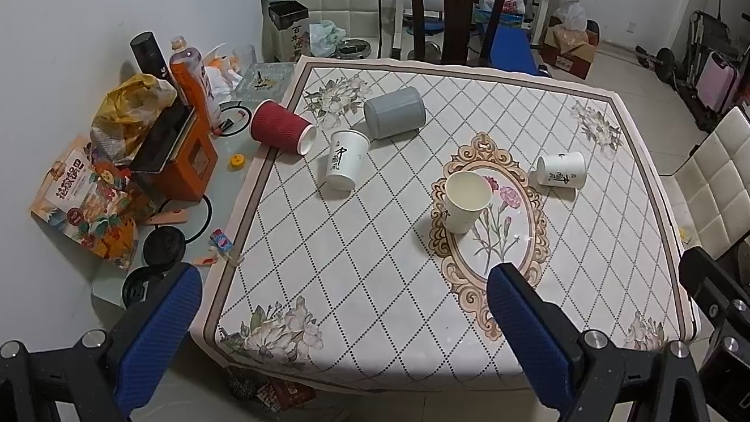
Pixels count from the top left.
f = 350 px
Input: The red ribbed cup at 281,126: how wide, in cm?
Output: roughly 7.6 cm
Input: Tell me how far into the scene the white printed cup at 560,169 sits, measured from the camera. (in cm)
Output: It's roughly 54.9 cm from the lens.
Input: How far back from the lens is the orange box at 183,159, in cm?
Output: It's roughly 56.1 cm from the lens.
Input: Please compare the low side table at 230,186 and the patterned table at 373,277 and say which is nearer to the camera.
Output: Should be the patterned table.
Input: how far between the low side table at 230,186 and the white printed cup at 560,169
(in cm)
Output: roughly 62.3 cm
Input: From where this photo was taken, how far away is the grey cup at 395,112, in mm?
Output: The grey cup at 395,112 sits about 643 mm away.
